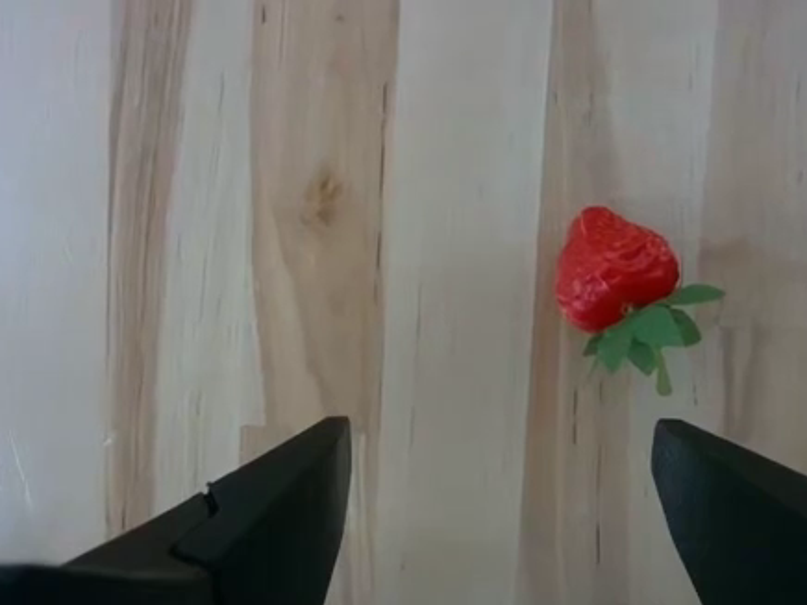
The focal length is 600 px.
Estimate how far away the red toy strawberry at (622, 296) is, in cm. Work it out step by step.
Real size ≈ 4.2 cm
Endpoints: (558, 263), (701, 337)
Size in the image = √((701 - 558)² + (337 - 263)²) = 161 px
Distance = focal length × real size / size in the image = 600 × 4.2 / 161 = 15.7 cm
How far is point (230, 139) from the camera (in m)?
0.179
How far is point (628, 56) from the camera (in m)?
0.170
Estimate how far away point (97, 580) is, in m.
0.042
